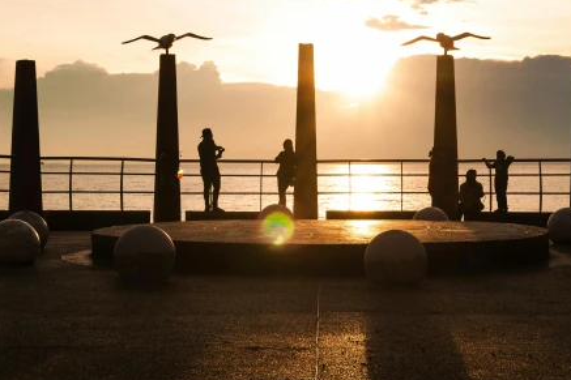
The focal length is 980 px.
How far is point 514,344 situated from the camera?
898cm

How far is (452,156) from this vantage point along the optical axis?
82.5ft

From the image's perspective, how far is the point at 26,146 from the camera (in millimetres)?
24849

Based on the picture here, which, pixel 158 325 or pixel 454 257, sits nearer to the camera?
pixel 158 325

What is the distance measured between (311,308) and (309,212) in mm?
14822

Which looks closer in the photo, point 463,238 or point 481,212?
point 463,238

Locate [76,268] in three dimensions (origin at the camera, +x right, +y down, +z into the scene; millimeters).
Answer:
(-3235, 1211, 15327)

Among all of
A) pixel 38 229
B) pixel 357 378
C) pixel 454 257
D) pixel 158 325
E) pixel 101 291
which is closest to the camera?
pixel 357 378

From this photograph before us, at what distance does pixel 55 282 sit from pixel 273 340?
525 centimetres

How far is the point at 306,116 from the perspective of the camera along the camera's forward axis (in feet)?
85.3

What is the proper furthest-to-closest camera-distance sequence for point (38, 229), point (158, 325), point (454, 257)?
point (38, 229) > point (454, 257) > point (158, 325)

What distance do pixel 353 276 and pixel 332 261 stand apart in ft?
1.32

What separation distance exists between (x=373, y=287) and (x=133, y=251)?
3245mm

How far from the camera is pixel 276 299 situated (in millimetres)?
11942

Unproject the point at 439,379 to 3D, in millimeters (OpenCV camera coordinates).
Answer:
(1191, 1462, 7577)

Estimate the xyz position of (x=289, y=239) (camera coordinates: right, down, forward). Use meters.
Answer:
(0.06, 0.78, 15.50)

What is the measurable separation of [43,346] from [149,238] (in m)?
4.40

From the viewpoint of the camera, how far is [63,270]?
14.9m

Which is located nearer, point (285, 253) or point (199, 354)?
point (199, 354)

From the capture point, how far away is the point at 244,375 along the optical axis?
25.4 ft

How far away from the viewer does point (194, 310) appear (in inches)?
436

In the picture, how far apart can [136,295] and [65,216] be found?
12818 millimetres

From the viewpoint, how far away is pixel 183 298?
39.5 ft
